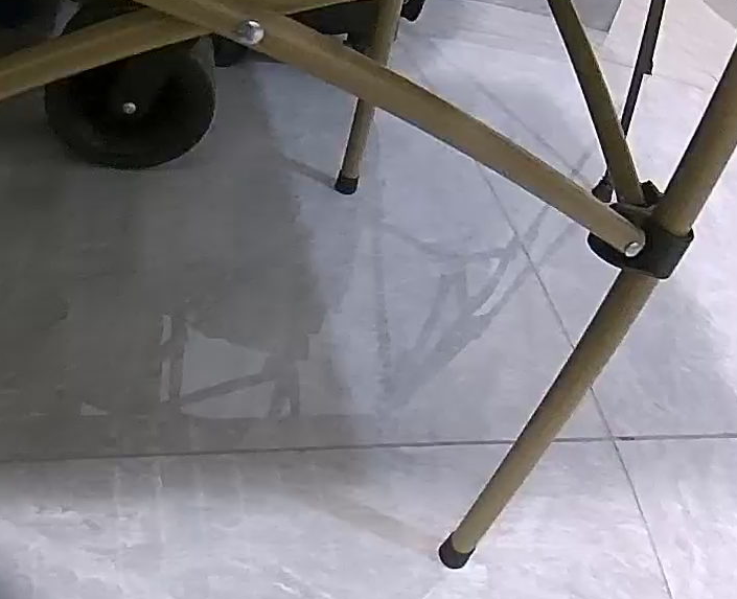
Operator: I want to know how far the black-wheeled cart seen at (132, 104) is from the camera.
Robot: 71.1 cm.
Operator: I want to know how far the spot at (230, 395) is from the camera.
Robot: 60.5 cm.
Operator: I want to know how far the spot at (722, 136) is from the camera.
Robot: 30.6 cm.
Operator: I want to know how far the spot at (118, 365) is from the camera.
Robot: 59.6 cm.
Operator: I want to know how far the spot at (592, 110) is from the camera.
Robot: 38.6 cm.
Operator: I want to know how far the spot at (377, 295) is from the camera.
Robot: 73.1 cm.
